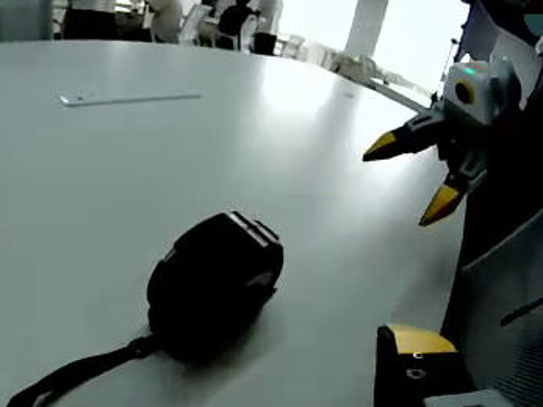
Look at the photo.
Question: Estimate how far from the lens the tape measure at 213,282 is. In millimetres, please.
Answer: 172

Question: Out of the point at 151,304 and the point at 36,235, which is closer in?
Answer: point at 151,304

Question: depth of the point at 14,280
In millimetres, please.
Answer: 177

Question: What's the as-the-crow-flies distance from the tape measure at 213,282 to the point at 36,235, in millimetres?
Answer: 163

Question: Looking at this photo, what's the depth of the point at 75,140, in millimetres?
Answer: 358

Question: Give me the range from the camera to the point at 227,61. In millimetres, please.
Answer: 1146

